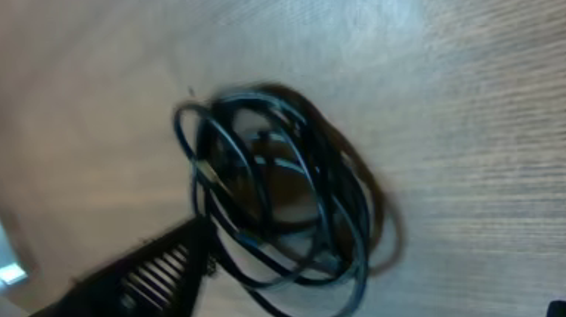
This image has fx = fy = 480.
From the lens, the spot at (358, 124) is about 22.6 cm away.
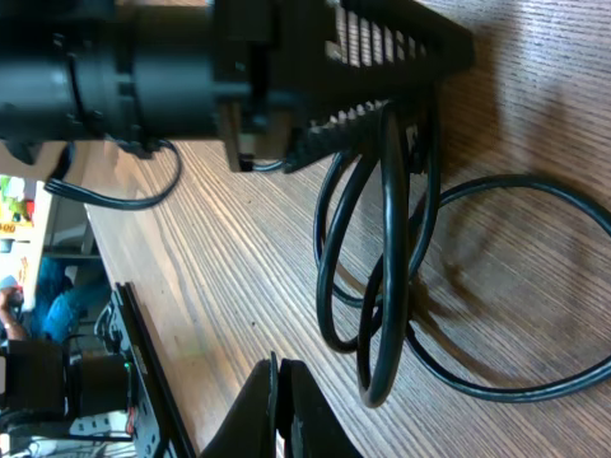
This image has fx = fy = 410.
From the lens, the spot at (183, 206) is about 44.8 cm away.
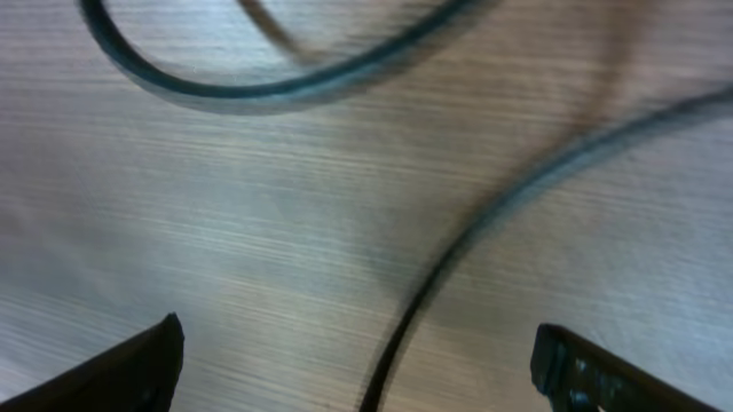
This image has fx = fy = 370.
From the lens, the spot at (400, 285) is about 14.0 cm away.
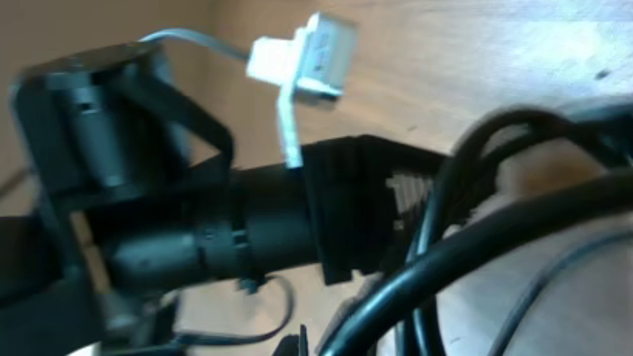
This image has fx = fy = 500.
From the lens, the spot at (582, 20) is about 27.6 cm away.
